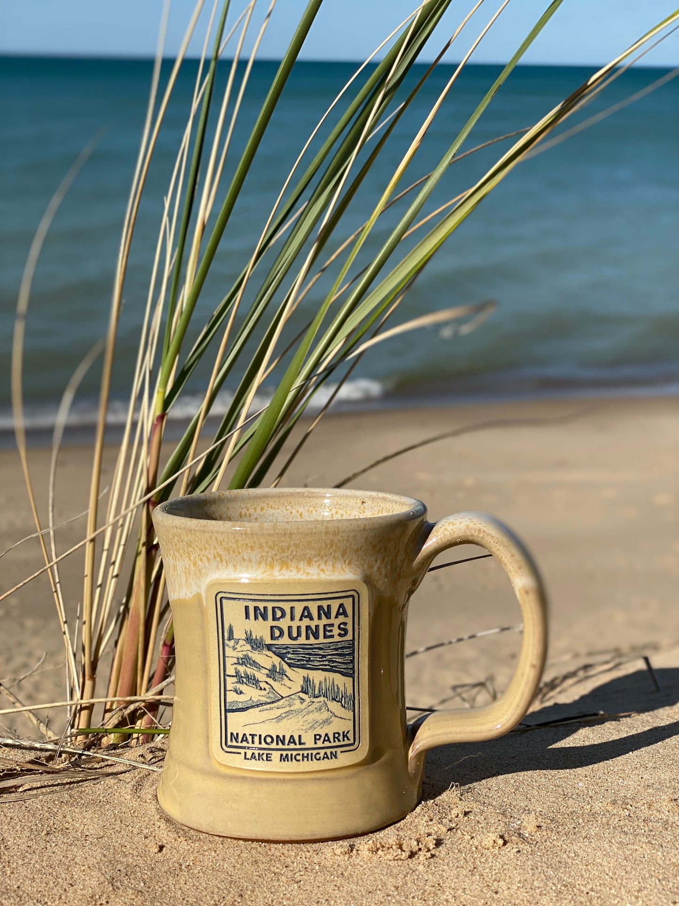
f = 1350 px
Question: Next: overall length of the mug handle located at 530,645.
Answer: About 0.076 metres.

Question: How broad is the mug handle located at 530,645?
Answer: About 0.049 metres.

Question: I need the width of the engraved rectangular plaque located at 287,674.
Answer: About 0.052 metres.

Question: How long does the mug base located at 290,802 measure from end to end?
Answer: About 0.089 metres.

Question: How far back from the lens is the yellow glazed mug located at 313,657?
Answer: About 0.459 metres.

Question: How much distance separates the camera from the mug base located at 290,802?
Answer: About 0.462 metres.

